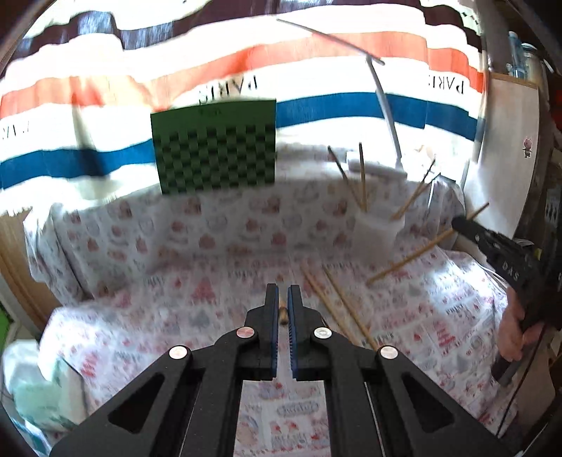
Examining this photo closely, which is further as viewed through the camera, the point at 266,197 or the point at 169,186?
the point at 266,197

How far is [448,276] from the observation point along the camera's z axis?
0.345 metres

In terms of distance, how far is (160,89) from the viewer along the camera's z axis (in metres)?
0.254

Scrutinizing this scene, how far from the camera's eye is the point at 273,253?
412mm

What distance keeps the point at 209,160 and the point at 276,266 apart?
0.692ft

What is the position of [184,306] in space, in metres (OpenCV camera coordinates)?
(-0.145, 0.109, 0.294)

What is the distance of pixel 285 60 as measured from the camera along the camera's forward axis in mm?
331

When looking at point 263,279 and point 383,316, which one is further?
point 263,279

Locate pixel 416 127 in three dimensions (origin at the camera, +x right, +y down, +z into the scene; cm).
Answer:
(26.5, -20.9, 31.9)

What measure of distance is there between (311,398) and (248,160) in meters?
0.313

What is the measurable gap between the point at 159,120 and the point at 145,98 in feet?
0.305

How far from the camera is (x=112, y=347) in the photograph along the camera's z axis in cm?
21.5

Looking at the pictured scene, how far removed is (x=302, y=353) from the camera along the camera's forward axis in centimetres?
7.2

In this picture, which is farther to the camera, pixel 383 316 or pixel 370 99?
pixel 370 99

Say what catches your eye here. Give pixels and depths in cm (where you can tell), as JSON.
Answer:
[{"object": "wooden chopstick", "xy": [282, 313]}, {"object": "cup", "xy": [379, 229], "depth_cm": 32.7}]

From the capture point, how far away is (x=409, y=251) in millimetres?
420

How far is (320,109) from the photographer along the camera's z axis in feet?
1.281

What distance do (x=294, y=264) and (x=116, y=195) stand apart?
1.140 ft
